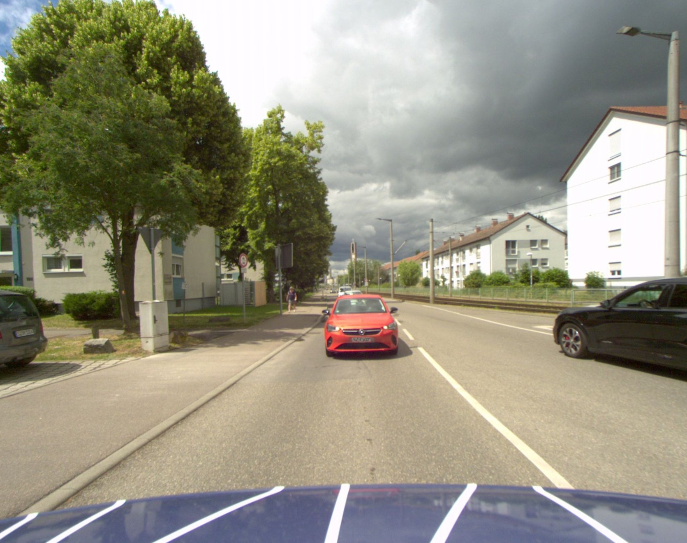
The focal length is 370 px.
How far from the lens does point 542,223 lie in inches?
2146

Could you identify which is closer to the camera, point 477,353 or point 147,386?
point 147,386

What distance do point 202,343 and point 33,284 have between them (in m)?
15.6

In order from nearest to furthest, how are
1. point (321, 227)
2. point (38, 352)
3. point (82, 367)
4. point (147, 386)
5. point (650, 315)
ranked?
1. point (650, 315)
2. point (147, 386)
3. point (38, 352)
4. point (82, 367)
5. point (321, 227)

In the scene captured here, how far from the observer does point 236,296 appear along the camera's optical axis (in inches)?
1109

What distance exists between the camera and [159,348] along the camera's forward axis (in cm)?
908

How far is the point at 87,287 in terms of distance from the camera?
20735mm

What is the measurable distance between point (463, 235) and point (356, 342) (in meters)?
73.4

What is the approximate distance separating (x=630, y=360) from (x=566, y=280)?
3486 cm

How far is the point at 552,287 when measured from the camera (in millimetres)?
31289

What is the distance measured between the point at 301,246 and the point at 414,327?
59.4 ft

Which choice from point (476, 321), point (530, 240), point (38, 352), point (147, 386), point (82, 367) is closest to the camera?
point (147, 386)

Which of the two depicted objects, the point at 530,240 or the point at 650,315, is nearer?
the point at 650,315

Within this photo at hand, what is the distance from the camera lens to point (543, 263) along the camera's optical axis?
178 ft

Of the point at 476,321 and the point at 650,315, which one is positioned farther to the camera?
the point at 476,321

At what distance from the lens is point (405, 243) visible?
4561cm

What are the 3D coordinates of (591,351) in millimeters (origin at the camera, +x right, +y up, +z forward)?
(4695, -1509, 6932)

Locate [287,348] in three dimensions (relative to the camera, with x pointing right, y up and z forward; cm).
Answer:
(-165, -229, 1095)

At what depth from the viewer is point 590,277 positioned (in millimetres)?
31559

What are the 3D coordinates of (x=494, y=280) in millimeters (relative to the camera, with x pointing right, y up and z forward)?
(17029, -1062, 41901)

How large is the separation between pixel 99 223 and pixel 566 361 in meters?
14.0

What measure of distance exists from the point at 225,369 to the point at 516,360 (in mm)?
6281

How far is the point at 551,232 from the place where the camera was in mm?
54448
